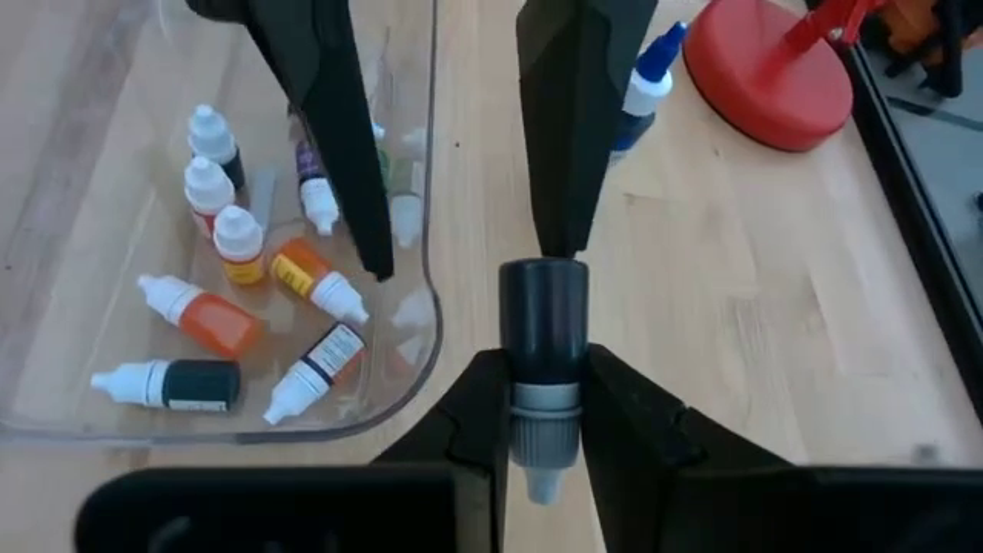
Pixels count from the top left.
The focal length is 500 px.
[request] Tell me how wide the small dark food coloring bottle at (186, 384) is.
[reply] About 18 millimeters.
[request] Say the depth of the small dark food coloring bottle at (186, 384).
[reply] The small dark food coloring bottle at (186, 384) sits about 190 millimeters away.
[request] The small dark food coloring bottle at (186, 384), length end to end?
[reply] close to 62 millimeters
